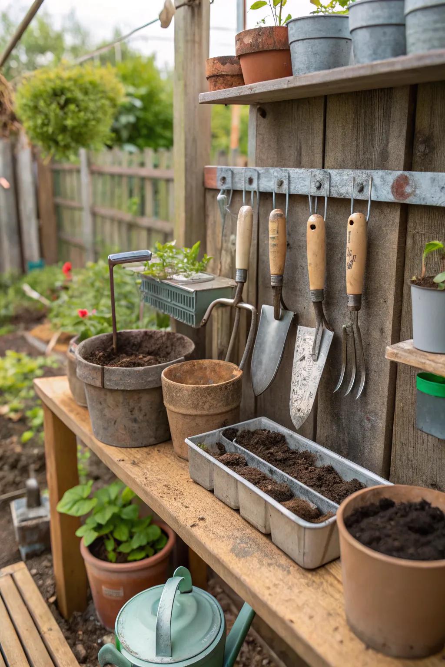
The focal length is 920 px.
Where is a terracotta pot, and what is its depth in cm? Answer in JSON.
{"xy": [124, 578], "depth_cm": 176.1}
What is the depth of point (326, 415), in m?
1.41
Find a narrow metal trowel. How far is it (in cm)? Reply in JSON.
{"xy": [274, 313], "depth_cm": 143.4}
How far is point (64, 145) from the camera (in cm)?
239.5
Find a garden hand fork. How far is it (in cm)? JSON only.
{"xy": [356, 293], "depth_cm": 126.8}
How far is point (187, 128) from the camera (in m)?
1.60
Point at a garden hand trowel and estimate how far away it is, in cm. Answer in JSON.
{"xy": [307, 335], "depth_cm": 138.8}
